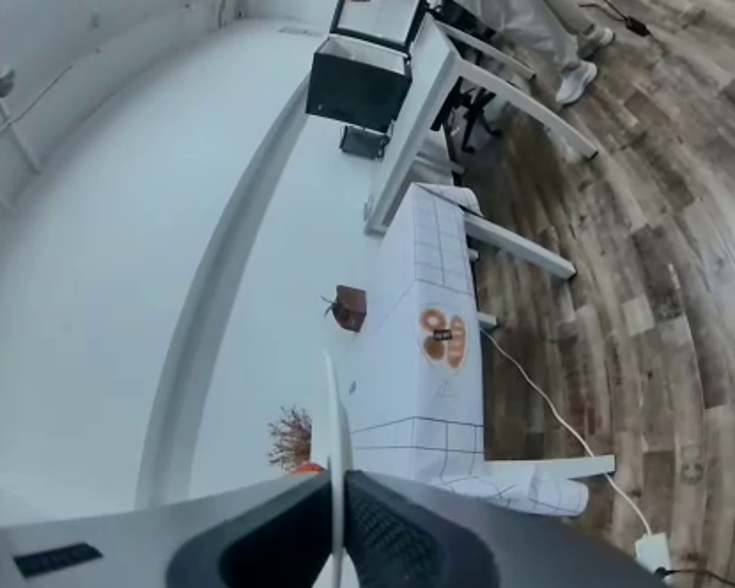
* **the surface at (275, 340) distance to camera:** 42.3 in.
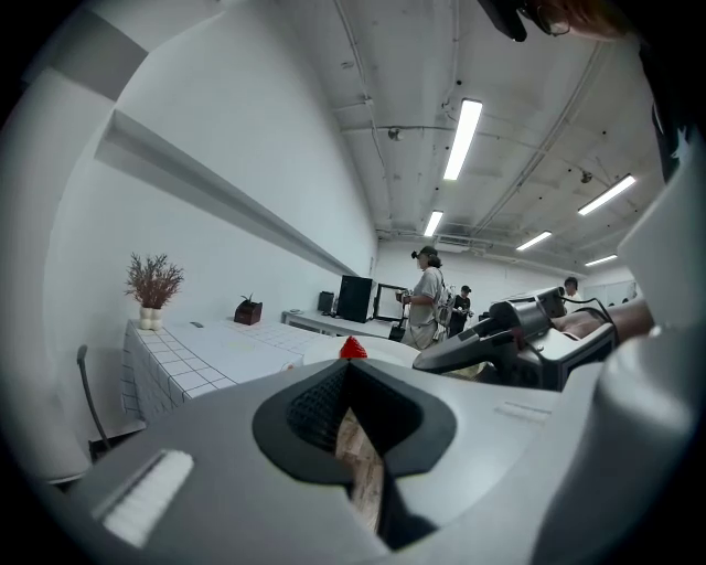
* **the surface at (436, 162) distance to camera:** 82.0 in.
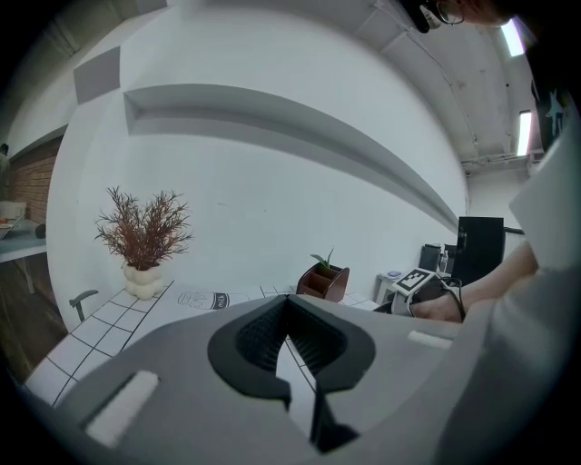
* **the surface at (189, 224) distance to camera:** 17.7 in.
